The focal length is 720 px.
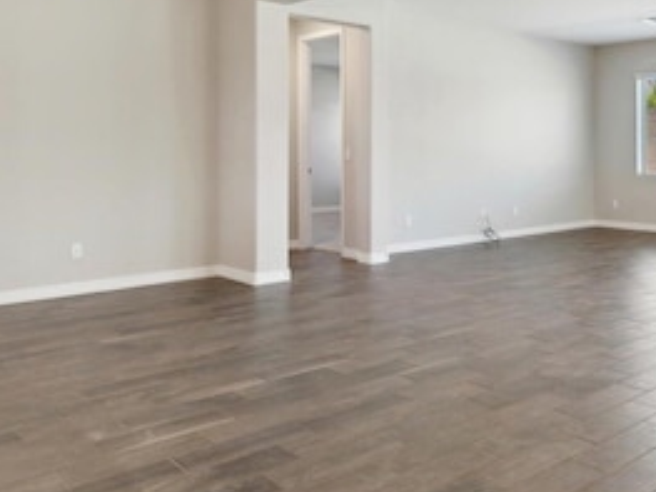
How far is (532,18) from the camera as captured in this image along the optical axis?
7.97 m

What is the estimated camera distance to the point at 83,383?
4.25 metres

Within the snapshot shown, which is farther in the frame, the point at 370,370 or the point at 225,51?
the point at 225,51

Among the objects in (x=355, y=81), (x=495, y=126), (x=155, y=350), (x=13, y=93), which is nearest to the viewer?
(x=155, y=350)

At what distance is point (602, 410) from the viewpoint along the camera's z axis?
3223 millimetres

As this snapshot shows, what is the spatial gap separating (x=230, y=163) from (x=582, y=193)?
5.48m

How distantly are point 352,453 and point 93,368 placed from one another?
6.48ft

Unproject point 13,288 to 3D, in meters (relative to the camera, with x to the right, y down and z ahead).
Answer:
(-2.30, 0.25, 6.43)

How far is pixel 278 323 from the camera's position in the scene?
17.4 feet

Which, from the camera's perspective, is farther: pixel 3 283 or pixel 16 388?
pixel 3 283

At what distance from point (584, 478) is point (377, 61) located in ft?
18.0

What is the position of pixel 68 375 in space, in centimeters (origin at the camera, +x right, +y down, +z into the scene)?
(-128, 63, 440)

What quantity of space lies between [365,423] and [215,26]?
4757 millimetres

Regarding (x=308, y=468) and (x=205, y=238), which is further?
(x=205, y=238)

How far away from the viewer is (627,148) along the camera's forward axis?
9588 millimetres

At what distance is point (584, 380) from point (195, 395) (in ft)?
6.32

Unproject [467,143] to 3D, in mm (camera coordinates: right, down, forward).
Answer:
(1747, -1275, 8797)

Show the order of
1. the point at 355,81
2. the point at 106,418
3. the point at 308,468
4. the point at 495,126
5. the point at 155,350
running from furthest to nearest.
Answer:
the point at 495,126 → the point at 355,81 → the point at 155,350 → the point at 106,418 → the point at 308,468

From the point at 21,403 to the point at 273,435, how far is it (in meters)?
1.37

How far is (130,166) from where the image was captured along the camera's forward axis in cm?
675

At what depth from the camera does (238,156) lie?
269 inches

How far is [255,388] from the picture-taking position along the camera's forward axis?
3.96 m

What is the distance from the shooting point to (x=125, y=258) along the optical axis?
685 cm
